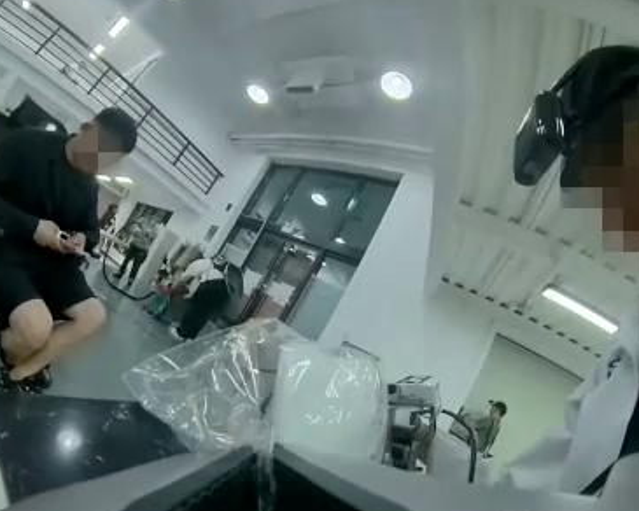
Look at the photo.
Looking through the camera, point (x=137, y=98) is about 3.76 metres away.
The segment joining point (x=354, y=86) and point (x=492, y=368) has a length of 4.18 metres.
Of point (x=359, y=174) and point (x=456, y=191), nearest the camera position is point (x=456, y=191).
Point (x=279, y=226) has a depth from the camera of 4.64 metres.
Point (x=492, y=368) lies at roughly 2.90 metres from the camera.
